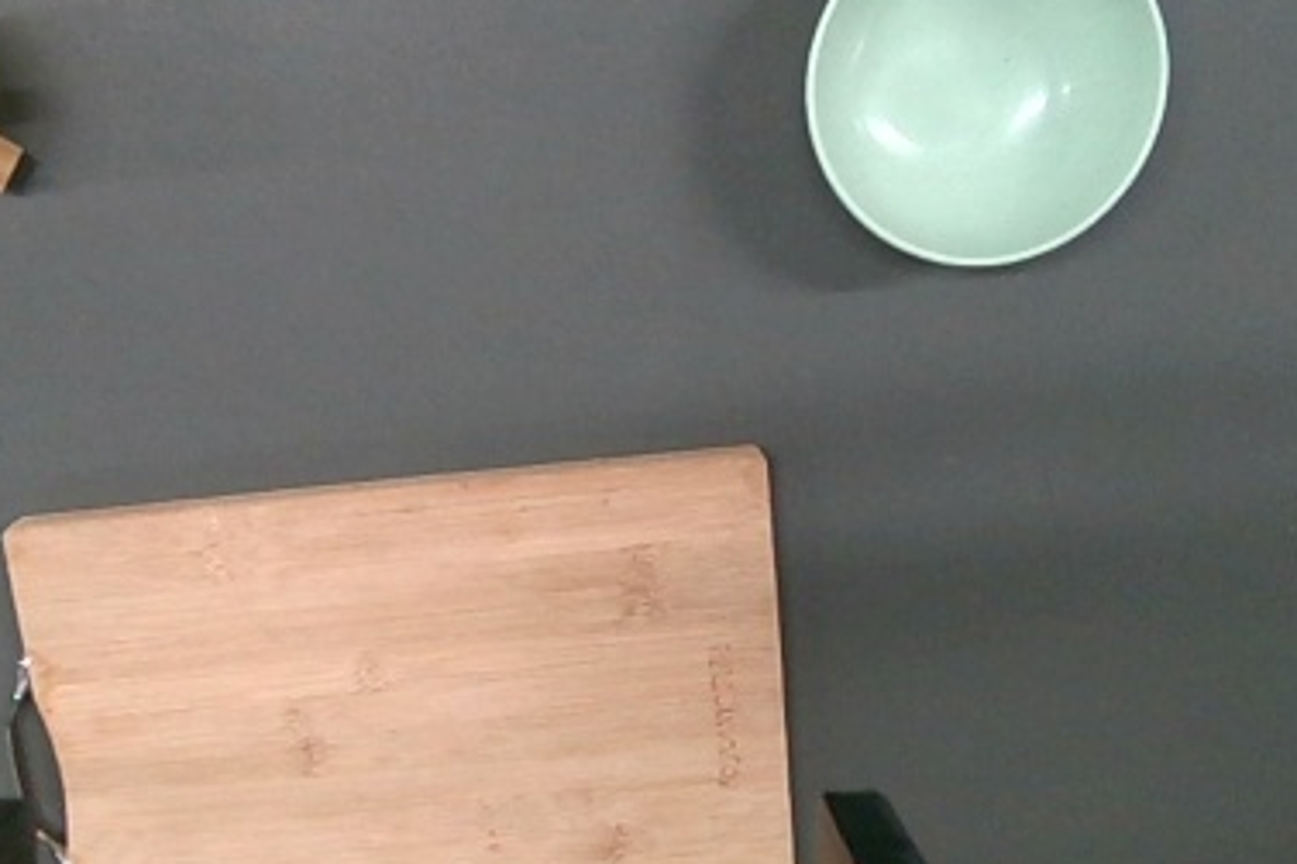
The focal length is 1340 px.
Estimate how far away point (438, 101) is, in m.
0.550
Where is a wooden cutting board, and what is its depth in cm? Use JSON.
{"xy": [442, 724], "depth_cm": 59.1}
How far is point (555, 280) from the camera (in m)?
0.564
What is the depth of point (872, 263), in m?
0.561
